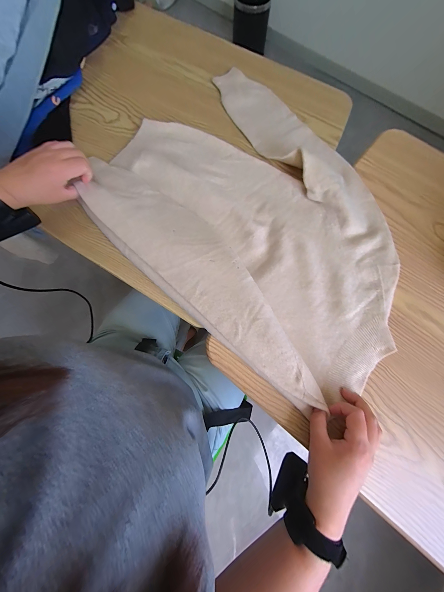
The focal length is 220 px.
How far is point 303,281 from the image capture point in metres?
0.355

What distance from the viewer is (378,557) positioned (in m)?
0.839

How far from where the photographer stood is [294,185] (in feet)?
1.339

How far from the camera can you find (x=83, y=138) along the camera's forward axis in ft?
1.448

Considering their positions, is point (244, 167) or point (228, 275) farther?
point (244, 167)

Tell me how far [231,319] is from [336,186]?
28.3 cm

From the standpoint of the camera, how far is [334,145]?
17.58 inches

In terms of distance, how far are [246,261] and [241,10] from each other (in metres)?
1.925

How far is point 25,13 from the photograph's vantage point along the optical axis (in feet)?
1.232

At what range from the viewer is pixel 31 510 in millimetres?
128

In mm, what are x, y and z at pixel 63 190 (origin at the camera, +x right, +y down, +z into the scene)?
(-247, -165, 342)

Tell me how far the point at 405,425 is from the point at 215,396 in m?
0.334

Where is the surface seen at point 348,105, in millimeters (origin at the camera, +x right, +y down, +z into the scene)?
(270, -407, 466)

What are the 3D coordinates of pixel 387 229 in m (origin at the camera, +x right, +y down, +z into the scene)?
(0.284, -0.114, 0.375)

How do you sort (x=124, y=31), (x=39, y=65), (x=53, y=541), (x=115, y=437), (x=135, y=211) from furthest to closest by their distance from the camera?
(x=124, y=31) > (x=39, y=65) > (x=135, y=211) > (x=115, y=437) > (x=53, y=541)

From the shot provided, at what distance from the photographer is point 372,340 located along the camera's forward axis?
33.3 cm

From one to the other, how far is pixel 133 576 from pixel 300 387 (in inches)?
9.22

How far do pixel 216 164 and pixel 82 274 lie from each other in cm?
96.4

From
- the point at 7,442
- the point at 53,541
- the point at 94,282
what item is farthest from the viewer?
the point at 94,282

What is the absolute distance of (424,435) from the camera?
1.019ft

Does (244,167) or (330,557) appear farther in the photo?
(244,167)

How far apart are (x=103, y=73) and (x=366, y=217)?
632mm
